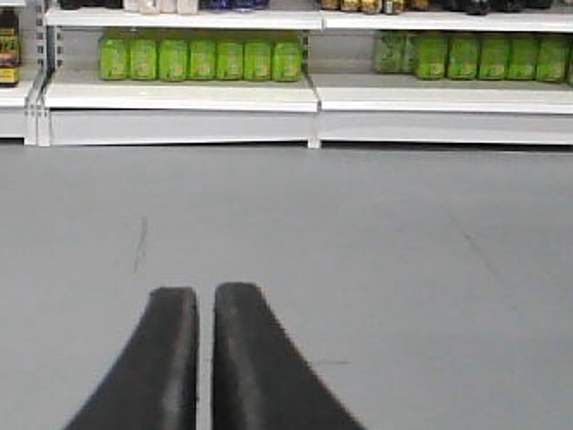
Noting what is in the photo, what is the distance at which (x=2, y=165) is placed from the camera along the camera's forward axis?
2511 millimetres

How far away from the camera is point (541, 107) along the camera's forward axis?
9.158 ft

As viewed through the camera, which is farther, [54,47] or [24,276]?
[54,47]

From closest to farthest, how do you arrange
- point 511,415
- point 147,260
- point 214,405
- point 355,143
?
point 214,405 < point 511,415 < point 147,260 < point 355,143

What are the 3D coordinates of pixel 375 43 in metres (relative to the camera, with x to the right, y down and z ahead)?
(0.306, -0.591, 2.936)

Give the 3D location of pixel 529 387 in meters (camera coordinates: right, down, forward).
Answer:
(0.454, 0.324, 1.719)

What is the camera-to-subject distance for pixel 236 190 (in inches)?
96.64

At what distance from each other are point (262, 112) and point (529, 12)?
93.8 centimetres

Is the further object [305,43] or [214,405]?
[305,43]

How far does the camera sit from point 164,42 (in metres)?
2.733

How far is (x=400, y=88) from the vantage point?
112.67 inches

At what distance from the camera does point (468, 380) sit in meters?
1.721

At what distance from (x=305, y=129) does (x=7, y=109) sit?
3.105ft

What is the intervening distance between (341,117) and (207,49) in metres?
0.495

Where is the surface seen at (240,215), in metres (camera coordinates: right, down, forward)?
(-0.127, 0.003, 2.310)

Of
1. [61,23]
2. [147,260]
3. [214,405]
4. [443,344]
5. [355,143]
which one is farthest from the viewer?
[355,143]

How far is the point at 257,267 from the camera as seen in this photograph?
206.1 centimetres

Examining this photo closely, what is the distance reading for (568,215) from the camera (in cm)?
244.0

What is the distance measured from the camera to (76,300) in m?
1.877

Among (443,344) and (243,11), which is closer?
(443,344)

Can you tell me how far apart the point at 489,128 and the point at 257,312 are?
2.785m

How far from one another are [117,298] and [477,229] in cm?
99.1

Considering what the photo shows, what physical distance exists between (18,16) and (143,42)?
0.454 meters
